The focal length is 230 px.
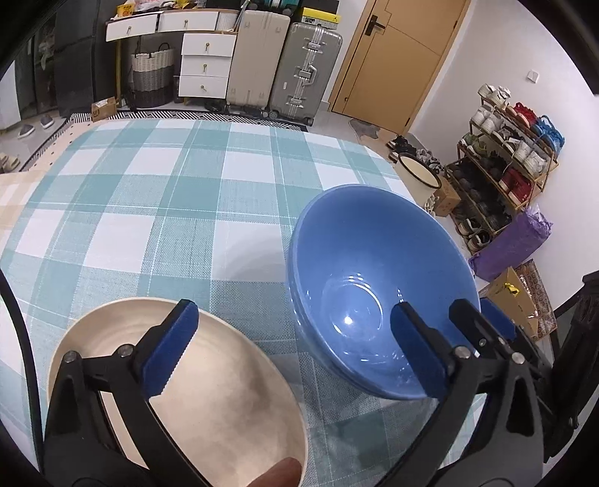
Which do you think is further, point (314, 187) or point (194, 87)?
point (194, 87)

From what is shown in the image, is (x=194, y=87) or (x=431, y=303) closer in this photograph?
(x=431, y=303)

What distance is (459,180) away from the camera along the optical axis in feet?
6.157

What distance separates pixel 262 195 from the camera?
36.3 cm

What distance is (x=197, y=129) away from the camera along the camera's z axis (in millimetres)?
446

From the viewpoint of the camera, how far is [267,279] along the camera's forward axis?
275 mm

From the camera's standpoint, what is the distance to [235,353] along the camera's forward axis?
0.628 feet

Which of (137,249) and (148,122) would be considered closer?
(137,249)

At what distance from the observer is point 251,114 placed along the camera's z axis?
1.817 metres

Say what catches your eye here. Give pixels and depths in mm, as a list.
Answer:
- checked tablecloth (180, 195): 318 mm
- round cream plate (210, 397): 168 mm

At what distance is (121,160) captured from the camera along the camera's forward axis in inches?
12.96

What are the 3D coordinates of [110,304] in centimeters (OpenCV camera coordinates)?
(-17.4, 6.3, 15.7)

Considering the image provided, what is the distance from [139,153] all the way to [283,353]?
437 mm

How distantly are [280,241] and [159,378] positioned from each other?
26.0 centimetres

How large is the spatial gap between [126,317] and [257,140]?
428 millimetres

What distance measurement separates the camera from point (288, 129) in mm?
540

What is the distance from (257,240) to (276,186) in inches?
4.86

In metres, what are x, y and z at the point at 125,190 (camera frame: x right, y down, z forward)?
(-0.277, -0.078, 0.292)
